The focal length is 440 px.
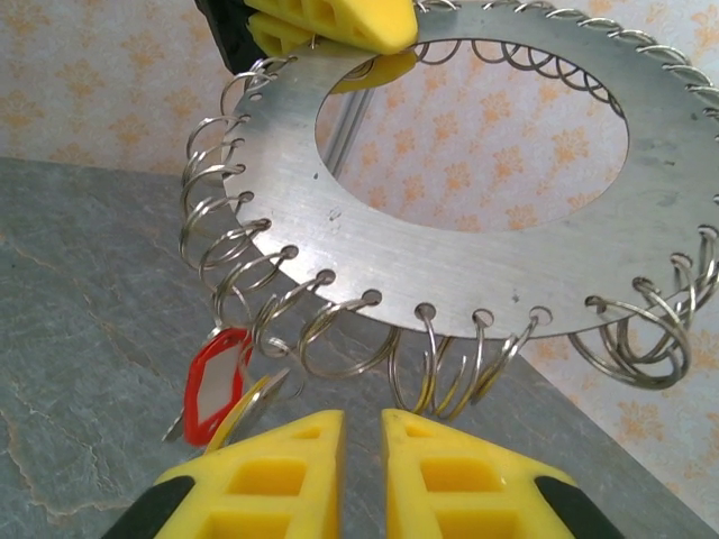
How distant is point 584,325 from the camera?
0.086 metres

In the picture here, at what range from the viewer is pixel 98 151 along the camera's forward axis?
0.678m

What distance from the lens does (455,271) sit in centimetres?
9.5

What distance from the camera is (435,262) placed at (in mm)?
97

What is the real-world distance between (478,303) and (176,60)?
2.397 ft

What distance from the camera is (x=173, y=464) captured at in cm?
31.2

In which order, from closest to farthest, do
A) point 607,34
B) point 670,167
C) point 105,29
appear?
1. point 670,167
2. point 607,34
3. point 105,29

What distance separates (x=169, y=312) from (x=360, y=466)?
9.33 inches

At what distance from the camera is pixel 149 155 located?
729mm

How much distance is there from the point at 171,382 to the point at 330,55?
1.041 ft

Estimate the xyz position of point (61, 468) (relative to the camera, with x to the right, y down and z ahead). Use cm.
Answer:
(-19.6, 13.1, 28.1)

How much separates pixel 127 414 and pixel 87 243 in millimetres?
235

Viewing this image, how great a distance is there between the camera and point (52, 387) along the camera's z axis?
32.3 cm

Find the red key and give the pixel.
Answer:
(216, 385)

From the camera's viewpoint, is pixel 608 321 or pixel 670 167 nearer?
pixel 608 321

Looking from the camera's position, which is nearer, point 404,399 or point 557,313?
point 557,313

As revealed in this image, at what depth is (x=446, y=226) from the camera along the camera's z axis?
2.514ft

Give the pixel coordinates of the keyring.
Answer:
(472, 258)

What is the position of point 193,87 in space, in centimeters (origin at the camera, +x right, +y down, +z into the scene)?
(-27.5, -28.9, 70.6)
